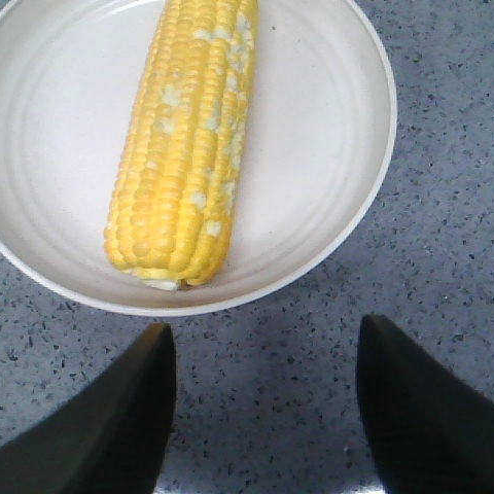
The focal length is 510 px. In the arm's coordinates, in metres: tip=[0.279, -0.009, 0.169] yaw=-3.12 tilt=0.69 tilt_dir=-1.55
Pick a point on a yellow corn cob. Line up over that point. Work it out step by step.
Yellow corn cob: at (170, 220)
Where the gripper would land: (260, 366)
Gap right in the image ~ -0.033 m
Gap up in the image ~ 0.048 m
Image right, in the arm's axes = (cos(yaw), sin(yaw)) = (cos(-3.12), sin(-3.12)) = (-1.000, -0.022)
Image up, in the arm's axes = (-sin(yaw), cos(yaw)) = (0.022, -1.000)
Move = gap right * image right + gap up * image up = -0.033 * (-1.000, -0.022) + 0.048 * (0.022, -1.000) = (0.034, -0.047) m
New position = tip + move = (0.279, -0.009) + (0.034, -0.047) = (0.313, -0.056) m
Length of the move = sqrt(0.034**2 + (-0.047)**2) = 0.058 m
Already lined up (within 0.02 m)? 0.058 >= 0.02, so no
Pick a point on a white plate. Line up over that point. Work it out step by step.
White plate: at (46, 93)
Where the gripper would land: (260, 366)
Gap right in the image ~ -0.103 m
Gap up in the image ~ 0.127 m
Image right, in the arm's axes = (cos(yaw), sin(yaw)) = (cos(-3.12), sin(-3.12)) = (-1.000, -0.022)
Image up, in the arm's axes = (-sin(yaw), cos(yaw)) = (0.022, -1.000)
Move = gap right * image right + gap up * image up = -0.103 * (-1.000, -0.022) + 0.127 * (0.022, -1.000) = (0.106, -0.125) m
New position = tip + move = (0.279, -0.009) + (0.106, -0.125) = (0.385, -0.134) m
Length of the move = sqrt(0.106**2 + (-0.125)**2) = 0.164 m
Already lined up (within 0.02 m)? 0.164 >= 0.02, so no
